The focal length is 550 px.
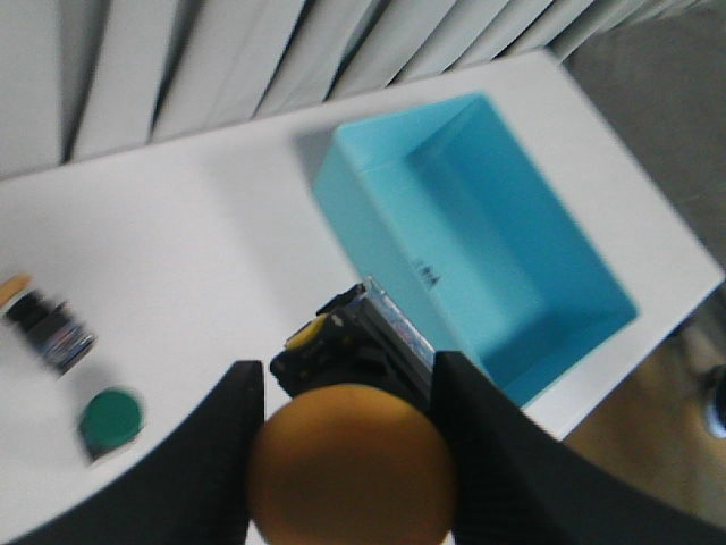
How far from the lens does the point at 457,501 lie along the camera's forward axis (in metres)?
0.096

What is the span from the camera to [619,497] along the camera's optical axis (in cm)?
6.7

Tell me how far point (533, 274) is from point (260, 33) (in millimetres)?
435

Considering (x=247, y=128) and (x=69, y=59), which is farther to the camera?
(x=247, y=128)

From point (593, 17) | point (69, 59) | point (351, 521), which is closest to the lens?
point (351, 521)

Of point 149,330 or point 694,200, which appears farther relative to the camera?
point 694,200

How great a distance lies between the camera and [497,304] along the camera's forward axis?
0.669 m

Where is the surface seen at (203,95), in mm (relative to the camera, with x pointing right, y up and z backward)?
(-154, 146, -539)

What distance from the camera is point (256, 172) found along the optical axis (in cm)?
61.6

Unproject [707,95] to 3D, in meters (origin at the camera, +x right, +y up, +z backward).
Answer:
(0.721, 0.317, -1.176)

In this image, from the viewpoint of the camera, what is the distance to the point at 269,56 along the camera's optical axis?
0.528 meters

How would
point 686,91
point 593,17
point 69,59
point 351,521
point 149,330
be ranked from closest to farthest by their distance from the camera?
point 351,521, point 69,59, point 149,330, point 593,17, point 686,91

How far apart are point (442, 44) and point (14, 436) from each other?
2.055 feet

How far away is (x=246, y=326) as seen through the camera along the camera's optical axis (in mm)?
533

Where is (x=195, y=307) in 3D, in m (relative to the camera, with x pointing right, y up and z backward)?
(-0.156, -0.056, -0.520)

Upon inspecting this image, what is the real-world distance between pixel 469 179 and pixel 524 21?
255 millimetres

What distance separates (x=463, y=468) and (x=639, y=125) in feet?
3.459

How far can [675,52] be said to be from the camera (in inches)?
46.95

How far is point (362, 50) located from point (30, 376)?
1.559 ft

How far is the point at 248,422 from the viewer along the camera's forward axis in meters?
0.099

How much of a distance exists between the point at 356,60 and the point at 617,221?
47.1 cm

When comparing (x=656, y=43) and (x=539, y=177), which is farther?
(x=656, y=43)

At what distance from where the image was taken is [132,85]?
461 millimetres
